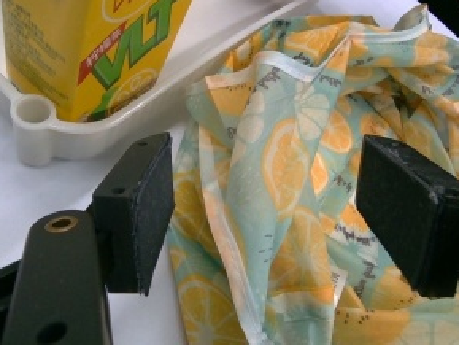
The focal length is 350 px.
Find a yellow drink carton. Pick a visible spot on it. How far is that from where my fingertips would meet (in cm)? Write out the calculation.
Where the fingertips would meet: at (262, 160), depth ≈ 11.2 cm
Yellow drink carton: at (94, 15), depth ≈ 11.2 cm
Forward = object depth - fingertip depth = 11.2 - 11.2 = 0.0 cm
Right of the fingertips ≈ -5.5 cm
Down from the fingertips ≈ -4.8 cm
Distance = sqrt(forward^2 + right^2 + down^2) = sqrt(0.0^2 + (-5.5)^2 + (-4.8)^2) = 7.3 cm
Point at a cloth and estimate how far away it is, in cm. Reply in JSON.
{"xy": [289, 277], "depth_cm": 15.4}
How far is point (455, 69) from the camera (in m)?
0.296
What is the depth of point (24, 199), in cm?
15.8
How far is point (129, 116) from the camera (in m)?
0.161
